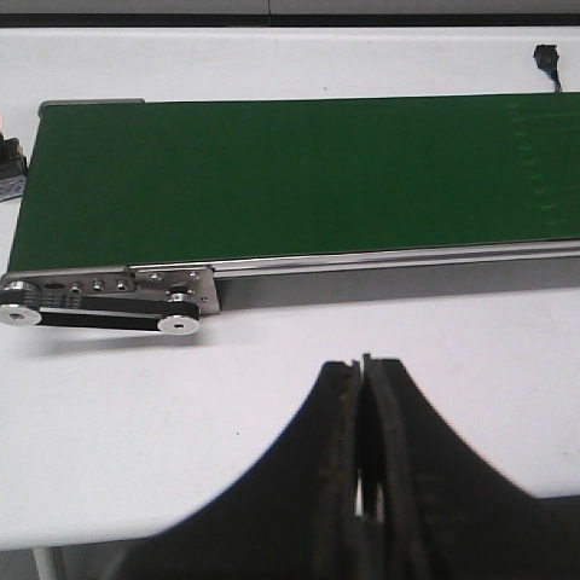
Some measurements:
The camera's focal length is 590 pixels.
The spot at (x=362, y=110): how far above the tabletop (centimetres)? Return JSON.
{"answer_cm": 7.0}
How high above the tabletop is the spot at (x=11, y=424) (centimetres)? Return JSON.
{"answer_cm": 0.0}
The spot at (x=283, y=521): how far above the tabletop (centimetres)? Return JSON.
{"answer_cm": 33.9}
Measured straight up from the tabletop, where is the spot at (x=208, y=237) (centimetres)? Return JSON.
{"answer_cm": 6.9}
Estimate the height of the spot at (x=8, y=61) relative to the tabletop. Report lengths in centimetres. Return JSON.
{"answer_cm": 0.0}
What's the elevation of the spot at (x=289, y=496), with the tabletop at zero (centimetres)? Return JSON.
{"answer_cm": 33.4}
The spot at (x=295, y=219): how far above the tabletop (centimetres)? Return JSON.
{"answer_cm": 6.9}
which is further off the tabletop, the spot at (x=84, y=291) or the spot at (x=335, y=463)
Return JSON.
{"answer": "spot at (x=335, y=463)"}
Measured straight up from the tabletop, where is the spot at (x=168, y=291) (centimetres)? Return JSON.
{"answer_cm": 4.4}
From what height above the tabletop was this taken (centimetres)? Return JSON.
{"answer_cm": 40.9}
